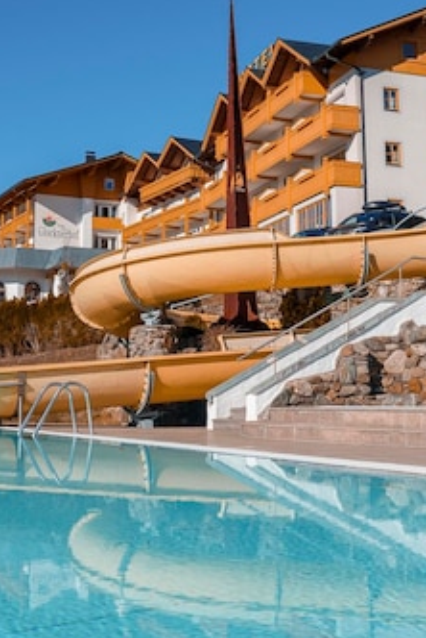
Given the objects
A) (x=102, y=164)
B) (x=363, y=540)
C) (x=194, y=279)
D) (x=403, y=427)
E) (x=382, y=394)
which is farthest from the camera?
(x=102, y=164)

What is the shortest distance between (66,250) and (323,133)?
1786 cm

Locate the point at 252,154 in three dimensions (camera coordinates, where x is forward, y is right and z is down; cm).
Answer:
(4016, 157, -661)

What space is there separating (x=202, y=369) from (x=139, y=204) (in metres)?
34.0

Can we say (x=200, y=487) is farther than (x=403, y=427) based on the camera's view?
No

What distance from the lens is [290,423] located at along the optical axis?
15.9 metres

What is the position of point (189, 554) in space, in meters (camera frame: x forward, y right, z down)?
(7.17, -0.17, 1.69)

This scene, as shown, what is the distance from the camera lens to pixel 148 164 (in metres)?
50.1

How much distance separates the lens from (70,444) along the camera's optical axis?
1708 cm

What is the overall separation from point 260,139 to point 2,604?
35.6 metres

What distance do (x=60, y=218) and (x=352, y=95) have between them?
77.1 ft

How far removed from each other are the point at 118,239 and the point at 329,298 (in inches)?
1206

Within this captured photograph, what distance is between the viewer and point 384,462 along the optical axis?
11.2m

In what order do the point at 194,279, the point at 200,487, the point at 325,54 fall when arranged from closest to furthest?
the point at 200,487, the point at 194,279, the point at 325,54

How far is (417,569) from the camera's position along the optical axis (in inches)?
260

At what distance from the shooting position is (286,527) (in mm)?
8270

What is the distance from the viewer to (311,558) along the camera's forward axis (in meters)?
7.05

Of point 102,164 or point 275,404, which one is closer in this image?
point 275,404

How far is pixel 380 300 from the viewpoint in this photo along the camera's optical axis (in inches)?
719

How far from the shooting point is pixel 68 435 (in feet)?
61.1

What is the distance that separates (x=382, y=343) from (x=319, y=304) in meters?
6.93

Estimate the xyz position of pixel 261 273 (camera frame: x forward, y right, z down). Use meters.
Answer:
(20.20, 0.98, -0.91)
